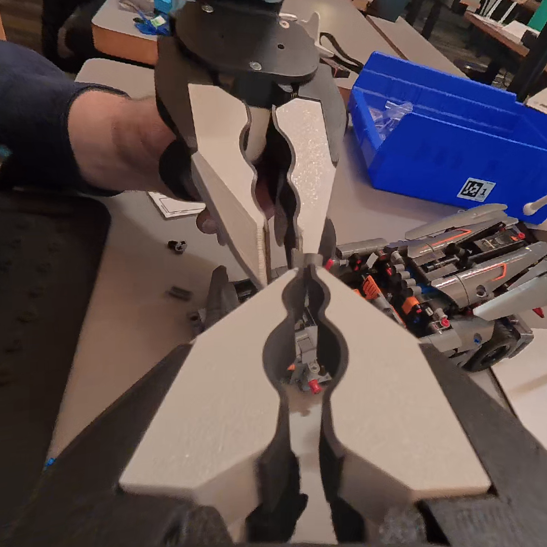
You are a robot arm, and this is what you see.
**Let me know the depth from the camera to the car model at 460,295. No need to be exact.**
11 inches

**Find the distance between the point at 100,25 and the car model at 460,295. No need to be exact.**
24 inches

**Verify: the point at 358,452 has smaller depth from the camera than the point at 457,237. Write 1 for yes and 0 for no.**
1

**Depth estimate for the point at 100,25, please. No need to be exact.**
23 inches

